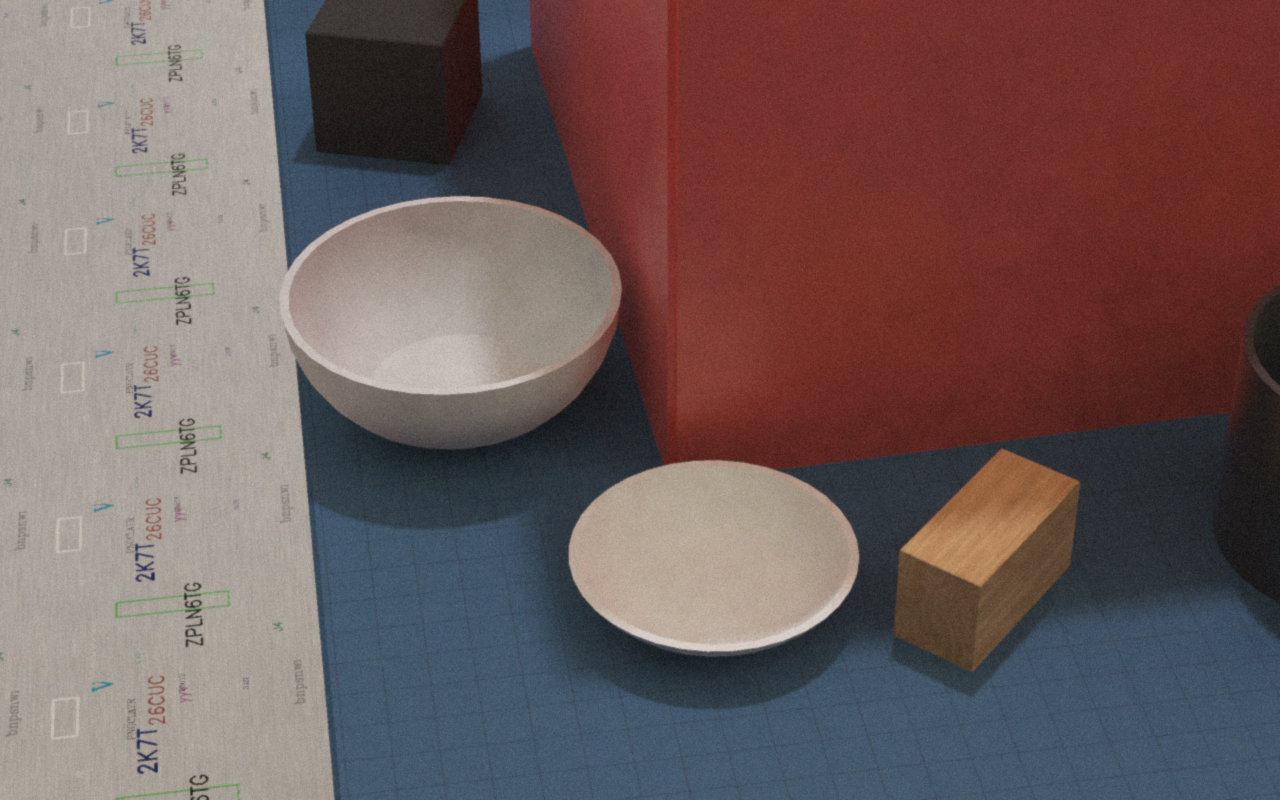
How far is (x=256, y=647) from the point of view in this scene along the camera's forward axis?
1.902 meters

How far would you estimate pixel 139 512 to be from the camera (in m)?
2.021

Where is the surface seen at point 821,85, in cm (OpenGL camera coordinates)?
(5.5, 9.6, -80.8)

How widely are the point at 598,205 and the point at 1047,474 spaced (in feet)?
0.729

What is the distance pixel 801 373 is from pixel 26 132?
1.711 m

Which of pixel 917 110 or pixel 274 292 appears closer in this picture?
pixel 917 110

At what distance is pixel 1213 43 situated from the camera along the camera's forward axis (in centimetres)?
82.6

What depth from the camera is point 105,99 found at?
8.194 feet

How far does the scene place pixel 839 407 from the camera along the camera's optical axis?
88.6 cm

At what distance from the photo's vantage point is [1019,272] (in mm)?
866

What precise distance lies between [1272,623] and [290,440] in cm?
134.1

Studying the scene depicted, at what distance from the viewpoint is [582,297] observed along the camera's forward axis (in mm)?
932

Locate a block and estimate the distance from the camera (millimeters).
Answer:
(985,559), 807 millimeters

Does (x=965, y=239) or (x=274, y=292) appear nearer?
(x=965, y=239)

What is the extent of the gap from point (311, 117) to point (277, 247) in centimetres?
123.7

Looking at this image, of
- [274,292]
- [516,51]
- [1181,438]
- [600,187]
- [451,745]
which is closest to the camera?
[451,745]

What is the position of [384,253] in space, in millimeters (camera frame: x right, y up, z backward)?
(-91, 52, -946)

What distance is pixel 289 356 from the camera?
2.177 meters
